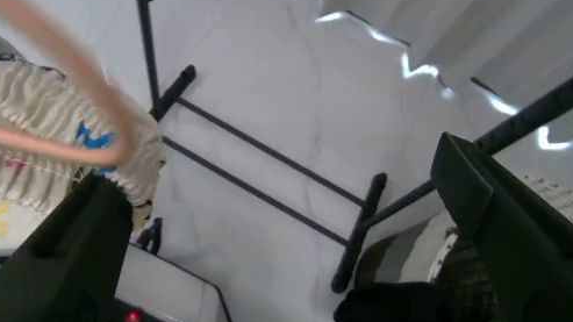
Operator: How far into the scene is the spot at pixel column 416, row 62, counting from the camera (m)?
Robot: approximately 1.434 meters
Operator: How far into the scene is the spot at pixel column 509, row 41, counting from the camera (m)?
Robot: approximately 1.240 meters
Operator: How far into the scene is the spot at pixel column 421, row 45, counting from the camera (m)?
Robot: approximately 1.407 meters
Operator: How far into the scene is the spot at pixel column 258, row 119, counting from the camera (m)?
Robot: approximately 1.236 meters
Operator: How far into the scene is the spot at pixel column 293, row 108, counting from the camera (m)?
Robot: approximately 1.284 meters
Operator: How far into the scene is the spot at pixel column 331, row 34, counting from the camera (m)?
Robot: approximately 1.444 meters
